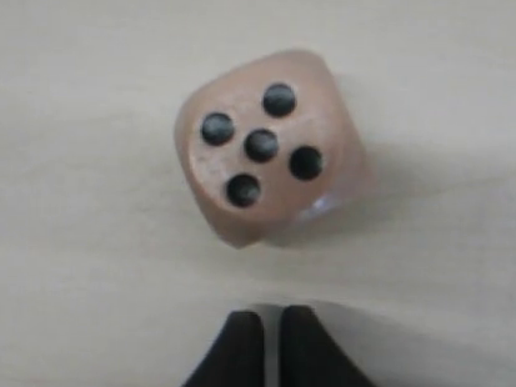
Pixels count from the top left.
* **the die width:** 29 mm
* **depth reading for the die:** 103 mm
